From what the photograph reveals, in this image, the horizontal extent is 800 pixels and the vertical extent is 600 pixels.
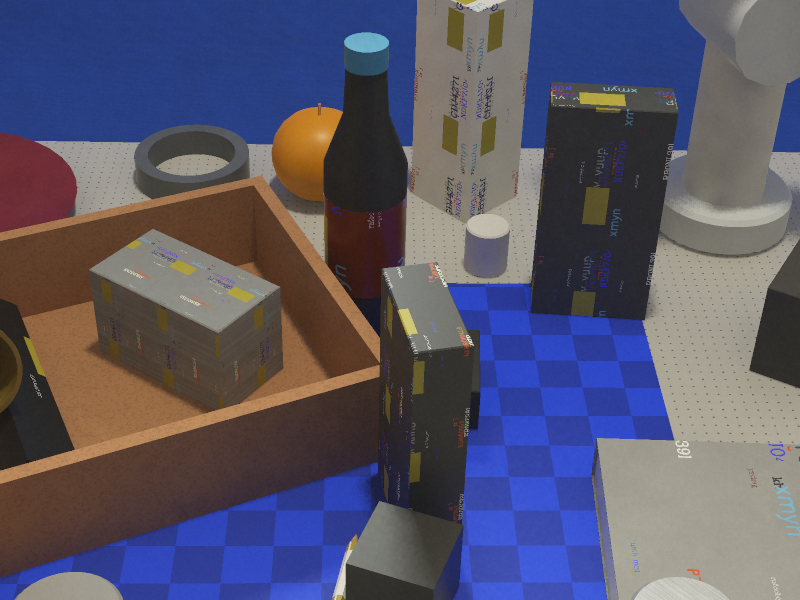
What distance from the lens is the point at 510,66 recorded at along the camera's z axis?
1.103 meters

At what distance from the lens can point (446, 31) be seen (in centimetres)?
107.7

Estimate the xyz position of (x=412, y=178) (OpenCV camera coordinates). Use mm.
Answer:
(11, -105, 1186)

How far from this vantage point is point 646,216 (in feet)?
3.275

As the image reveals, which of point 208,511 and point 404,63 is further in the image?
point 404,63

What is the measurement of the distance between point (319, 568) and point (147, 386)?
0.212 metres

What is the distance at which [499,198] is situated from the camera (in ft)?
3.864

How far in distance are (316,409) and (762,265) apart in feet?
1.446

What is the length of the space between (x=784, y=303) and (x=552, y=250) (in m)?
0.172

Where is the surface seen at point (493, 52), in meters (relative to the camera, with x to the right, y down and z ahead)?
(0.074, -0.196, 1.079)

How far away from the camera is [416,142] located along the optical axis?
3.811ft

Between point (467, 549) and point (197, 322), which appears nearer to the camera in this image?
point (467, 549)

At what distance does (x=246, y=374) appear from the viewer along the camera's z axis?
3.132ft

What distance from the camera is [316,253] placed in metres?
0.986

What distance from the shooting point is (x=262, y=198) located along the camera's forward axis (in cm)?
104.5

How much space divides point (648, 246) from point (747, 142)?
146 mm

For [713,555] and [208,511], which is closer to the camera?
[713,555]

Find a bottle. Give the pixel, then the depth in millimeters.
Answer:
(365,180), 943 millimeters
